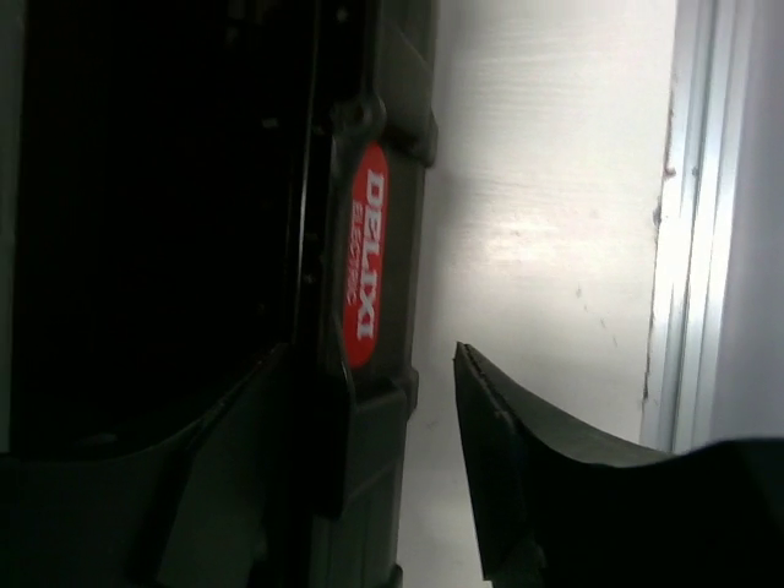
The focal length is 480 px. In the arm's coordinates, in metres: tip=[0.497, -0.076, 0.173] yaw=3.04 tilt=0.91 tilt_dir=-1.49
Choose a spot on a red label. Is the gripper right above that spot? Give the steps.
Red label: pixel (371, 186)
Going straight down, the gripper lands at: (390, 347)
Offset right in the picture ≈ -0.002 m
Offset up in the picture ≈ 0.054 m
Picture right, in the arm's axes = (cos(yaw), sin(yaw)) = (cos(3.04), sin(3.04)) = (-0.995, 0.101)
Picture up, in the arm's axes = (-sin(yaw), cos(yaw)) = (-0.101, -0.995)
Move = offset right × picture right + offset up × picture up = -0.002 × (-0.995, 0.101) + 0.054 × (-0.101, -0.995) = (-0.003, -0.054) m
New position = tip + move = (0.497, -0.076) + (-0.003, -0.054) = (0.494, -0.130) m
Length of the move = √((-0.003)² + (-0.054)²) = 0.054 m
Lined up (within 0.02 m)? 0.054 ≥ 0.02, so no
